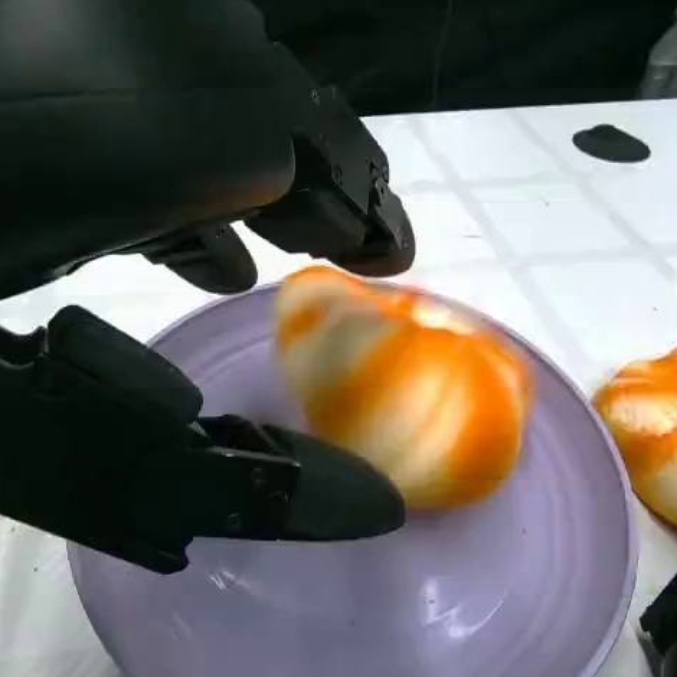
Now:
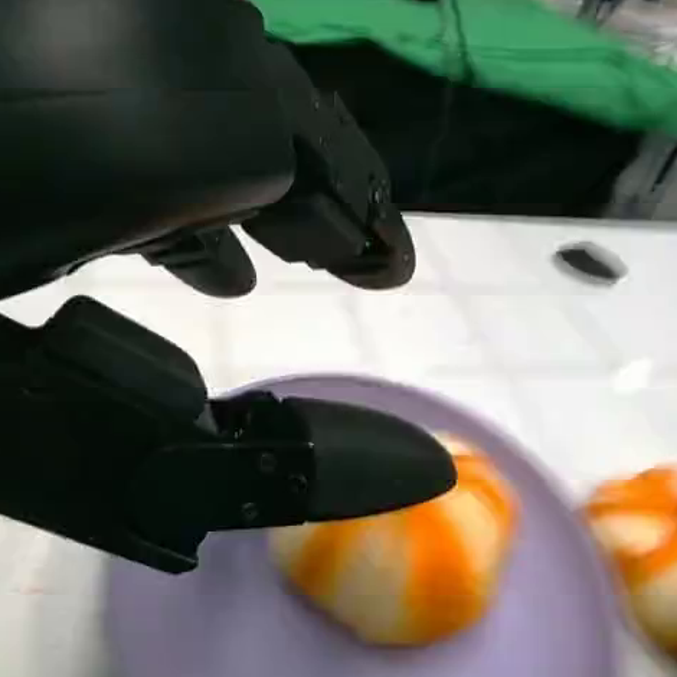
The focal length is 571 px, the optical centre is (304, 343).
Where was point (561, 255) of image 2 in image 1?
[579, 141]
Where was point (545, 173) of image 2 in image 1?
[566, 59]
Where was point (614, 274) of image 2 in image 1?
[639, 155]
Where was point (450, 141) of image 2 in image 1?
[457, 34]
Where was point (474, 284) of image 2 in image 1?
[484, 179]
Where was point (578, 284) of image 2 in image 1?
[599, 169]
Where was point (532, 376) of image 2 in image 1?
[547, 268]
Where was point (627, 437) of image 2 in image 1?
[652, 321]
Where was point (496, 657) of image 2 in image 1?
[503, 549]
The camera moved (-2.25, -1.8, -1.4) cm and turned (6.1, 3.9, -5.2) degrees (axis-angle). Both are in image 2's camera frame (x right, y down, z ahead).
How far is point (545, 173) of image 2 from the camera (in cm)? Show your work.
Same point in image 1: (566, 59)
Lens distortion: too large to triangulate
Estimated depth ≈ 75.9 cm
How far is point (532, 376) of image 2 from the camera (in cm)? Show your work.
Same point in image 1: (547, 268)
Lens distortion: small
Without the rotation = (547, 268) rotated by (-6.1, -3.9, 5.2) degrees = (504, 350)
Shift in x = 504 - 532 = -28 px
Pixels from centre = 504 - 304 = 200 px
Depth = (focal length × move right - pixels from centre × move ahead) / shift = (571 × (-2.25) - 200 × (-1.4)) / (-28) = (-1284.75 - (-280)) / (-28) = -1004.75 / (-28) = 35.9 cm
